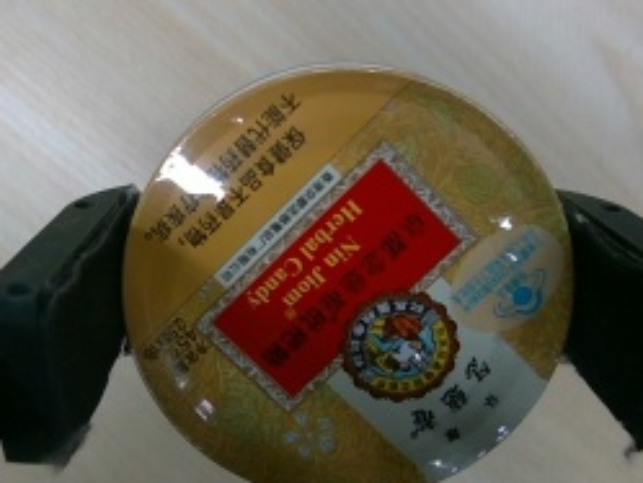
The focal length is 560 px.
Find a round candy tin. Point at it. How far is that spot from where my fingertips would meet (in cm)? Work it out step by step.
Where the fingertips would meet: at (335, 220), depth ≈ 11.2 cm
Round candy tin: at (349, 277), depth ≈ 7.4 cm
Ahead = object depth − fingertip depth = 7.4 − 11.2 = -3.8 cm
Right of the fingertips ≈ -0.1 cm
Down from the fingertips ≈ 0.5 cm
Distance = √(ahead² + right² + down²) = √((-3.8)² + (-0.1)² + 0.5²) = 3.8 cm
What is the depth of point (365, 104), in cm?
7.1
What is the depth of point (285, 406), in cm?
7.8
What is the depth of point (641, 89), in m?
0.156
